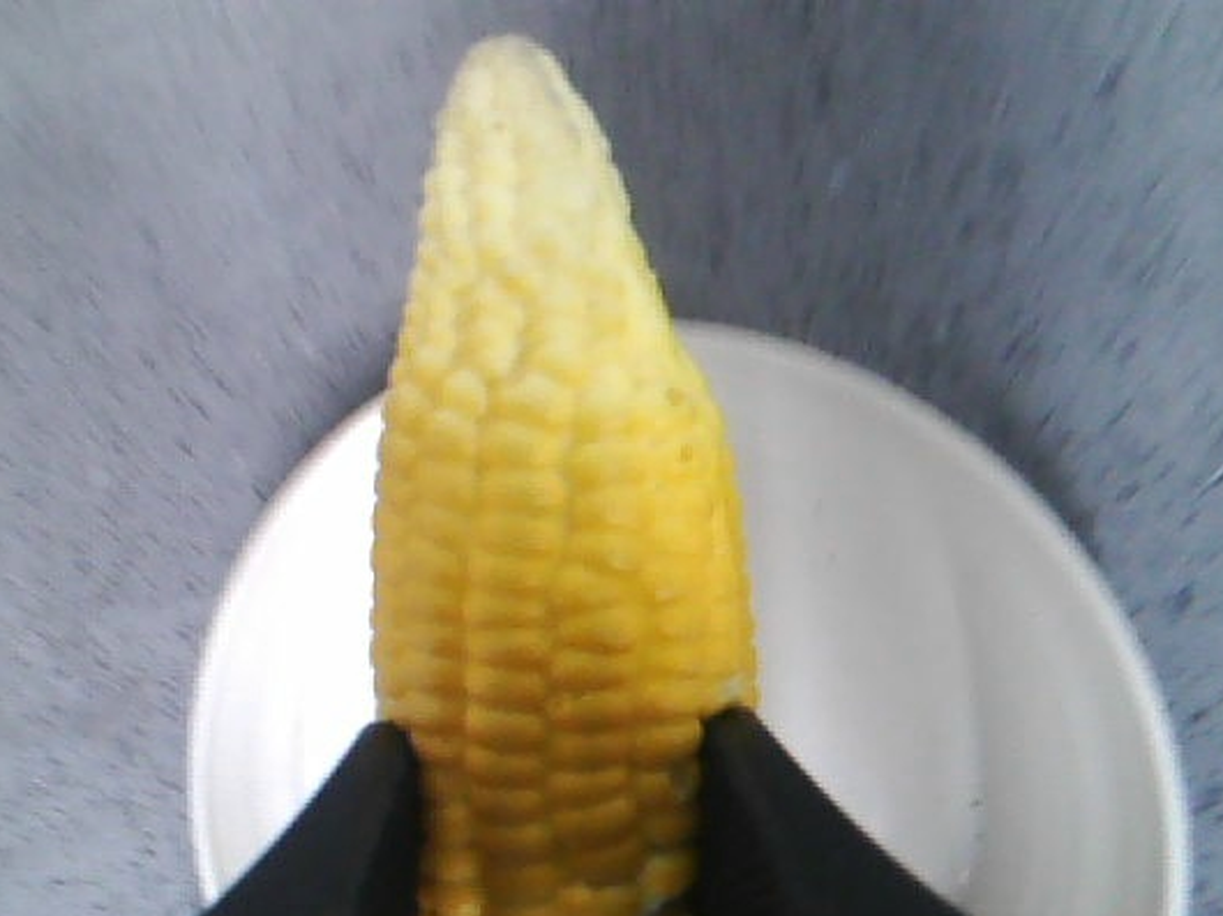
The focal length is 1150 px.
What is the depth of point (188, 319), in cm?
27.0
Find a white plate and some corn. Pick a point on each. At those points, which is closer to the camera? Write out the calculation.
White plate: pixel (958, 681), depth ≈ 21.6 cm
Corn: pixel (564, 612), depth ≈ 10.4 cm
Depths: 10.4 < 21.6
Closer to the camera: corn
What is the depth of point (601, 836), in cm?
9.2
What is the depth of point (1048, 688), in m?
0.209
